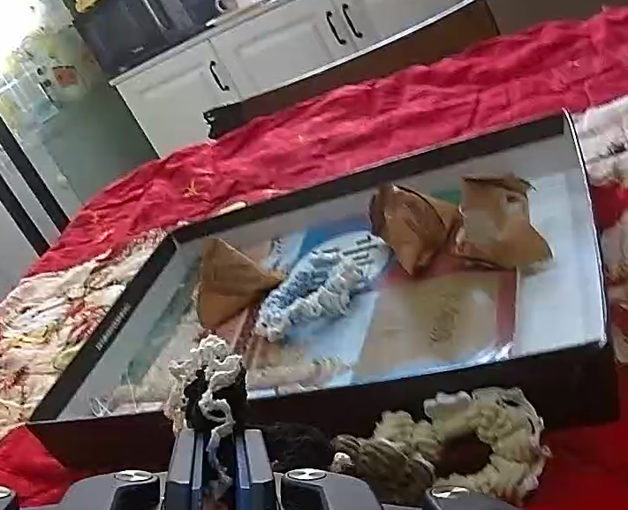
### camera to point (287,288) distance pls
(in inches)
15.8 inches

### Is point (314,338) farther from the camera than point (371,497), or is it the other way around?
point (314,338)

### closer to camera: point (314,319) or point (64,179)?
point (314,319)

